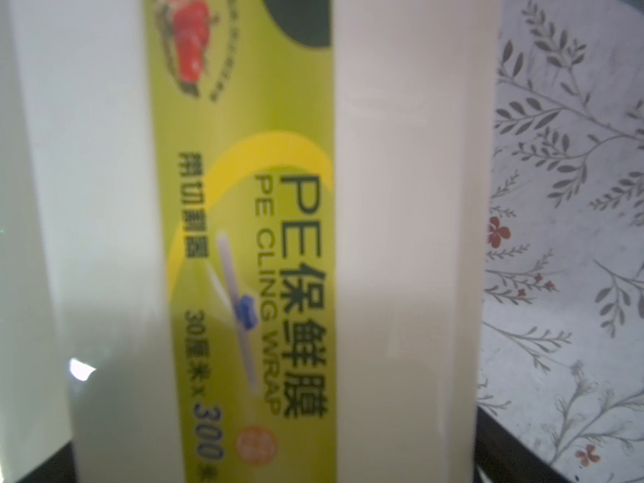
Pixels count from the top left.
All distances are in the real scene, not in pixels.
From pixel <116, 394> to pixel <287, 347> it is 4.1 cm.
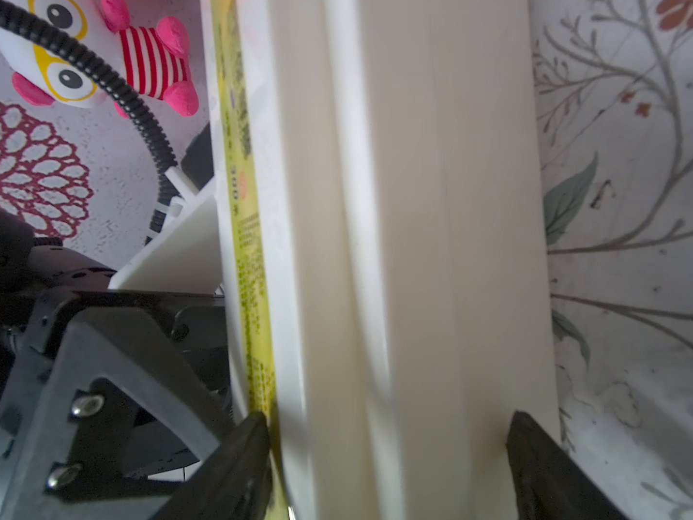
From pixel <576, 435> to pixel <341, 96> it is 12.7 cm.
